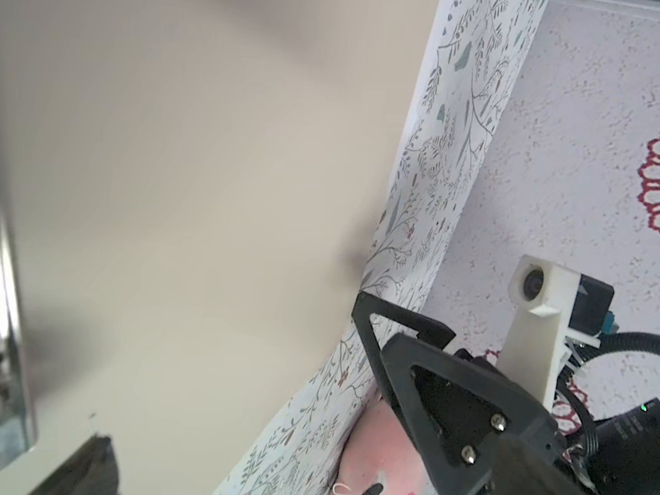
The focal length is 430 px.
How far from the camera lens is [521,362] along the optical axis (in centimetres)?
26.4

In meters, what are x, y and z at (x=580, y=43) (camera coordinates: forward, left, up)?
(0.551, -0.323, 0.249)

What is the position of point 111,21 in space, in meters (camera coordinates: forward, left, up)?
(0.075, 0.041, 0.039)

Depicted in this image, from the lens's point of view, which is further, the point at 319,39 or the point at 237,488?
the point at 237,488

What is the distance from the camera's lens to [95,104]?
0.08 metres

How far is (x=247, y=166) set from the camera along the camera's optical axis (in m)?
0.13

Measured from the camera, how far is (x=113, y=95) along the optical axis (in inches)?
3.21

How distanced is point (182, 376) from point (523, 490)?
0.11 metres

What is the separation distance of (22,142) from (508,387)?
217 millimetres

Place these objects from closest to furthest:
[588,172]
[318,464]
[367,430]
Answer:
[318,464]
[367,430]
[588,172]

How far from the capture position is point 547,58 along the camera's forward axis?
0.57 meters

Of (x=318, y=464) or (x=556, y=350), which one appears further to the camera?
(x=318, y=464)

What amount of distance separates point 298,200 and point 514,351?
0.601 feet

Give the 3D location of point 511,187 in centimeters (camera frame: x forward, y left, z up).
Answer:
(59.5, -24.7, 7.9)

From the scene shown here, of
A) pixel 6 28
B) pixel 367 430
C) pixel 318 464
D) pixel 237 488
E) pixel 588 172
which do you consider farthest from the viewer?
pixel 588 172

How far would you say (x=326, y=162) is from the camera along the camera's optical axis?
0.557 ft

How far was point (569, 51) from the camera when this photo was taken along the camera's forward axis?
0.56 meters

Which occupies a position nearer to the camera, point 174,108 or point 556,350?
point 174,108

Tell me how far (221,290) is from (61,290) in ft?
0.18

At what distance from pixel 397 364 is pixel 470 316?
440 mm

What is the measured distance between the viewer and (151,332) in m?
0.12

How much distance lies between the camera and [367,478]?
43.3 cm

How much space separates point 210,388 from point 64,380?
0.07 m
